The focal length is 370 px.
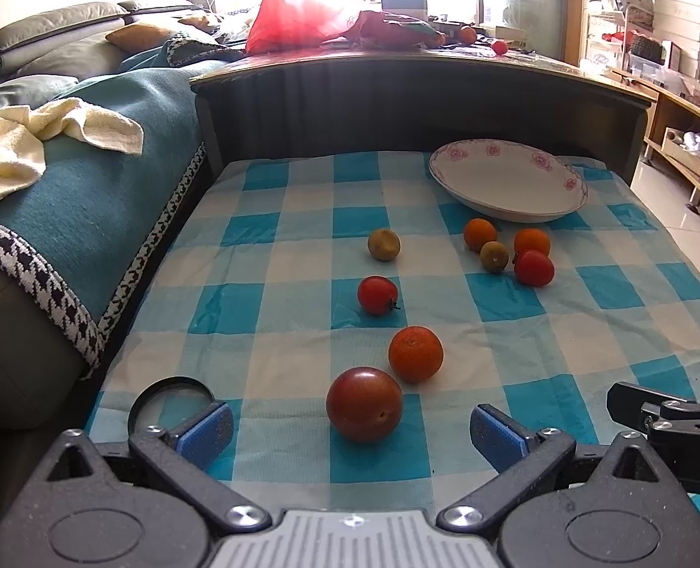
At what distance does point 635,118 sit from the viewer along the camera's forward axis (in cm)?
38.9

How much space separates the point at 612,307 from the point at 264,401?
28.6cm

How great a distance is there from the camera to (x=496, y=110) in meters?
0.416

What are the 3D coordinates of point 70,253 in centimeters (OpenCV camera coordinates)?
(-19.9, -2.7, 20.9)

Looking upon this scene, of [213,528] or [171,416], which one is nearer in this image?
[213,528]

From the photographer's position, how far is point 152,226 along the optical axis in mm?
333

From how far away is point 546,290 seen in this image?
280 millimetres

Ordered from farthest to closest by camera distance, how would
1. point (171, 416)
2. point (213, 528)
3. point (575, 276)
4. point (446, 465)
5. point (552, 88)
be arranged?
point (552, 88)
point (575, 276)
point (171, 416)
point (446, 465)
point (213, 528)

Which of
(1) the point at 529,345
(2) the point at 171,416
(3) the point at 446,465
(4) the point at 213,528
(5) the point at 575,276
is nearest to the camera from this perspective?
(4) the point at 213,528

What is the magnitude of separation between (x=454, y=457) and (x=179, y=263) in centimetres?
29.3

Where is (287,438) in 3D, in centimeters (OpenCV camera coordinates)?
(-3.7, 9.0, 20.1)

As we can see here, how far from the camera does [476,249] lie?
0.318 m

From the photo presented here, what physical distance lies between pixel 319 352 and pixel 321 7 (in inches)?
27.02

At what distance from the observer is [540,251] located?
0.292m

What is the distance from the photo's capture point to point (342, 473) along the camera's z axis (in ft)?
0.603

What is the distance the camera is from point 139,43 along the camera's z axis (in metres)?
0.935

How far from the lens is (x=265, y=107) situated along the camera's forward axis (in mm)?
424

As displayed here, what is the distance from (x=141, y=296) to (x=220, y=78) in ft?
0.908

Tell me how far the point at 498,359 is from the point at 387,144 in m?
0.327

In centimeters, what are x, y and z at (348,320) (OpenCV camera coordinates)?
(-0.1, 2.7, 27.1)

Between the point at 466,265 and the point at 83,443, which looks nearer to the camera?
the point at 83,443

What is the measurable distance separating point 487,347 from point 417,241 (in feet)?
0.431
